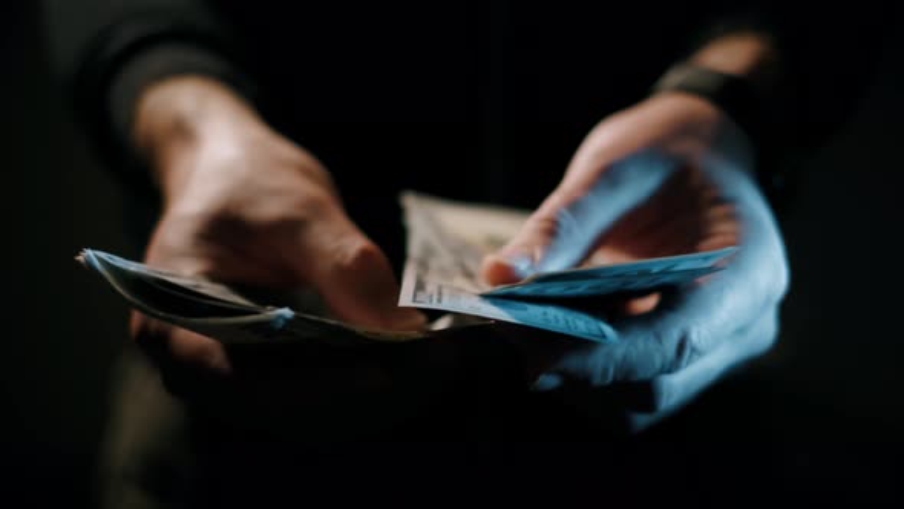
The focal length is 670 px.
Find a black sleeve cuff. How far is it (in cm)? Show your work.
Position in the image: (138, 71)
Endpoints: (89, 132), (210, 28)
Size in pixels = √((210 - 89)² + (132 - 28)²) = 160 px
True size ≈ 7.9 cm
Distance from the camera = focal length × true size / size in pixels = 670 × 7.9 / 160 = 33.1 cm
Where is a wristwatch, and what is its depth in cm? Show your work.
Position in the image: (720, 95)
Endpoints: (670, 68), (766, 120)
Size in pixels = √((766 - 670)² + (120 - 68)²) = 109 px
True size ≈ 4.4 cm
Distance from the camera = focal length × true size / size in pixels = 670 × 4.4 / 109 = 27.0 cm
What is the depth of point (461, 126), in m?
0.358
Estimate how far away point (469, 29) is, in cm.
36.4
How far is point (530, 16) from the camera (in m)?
0.339
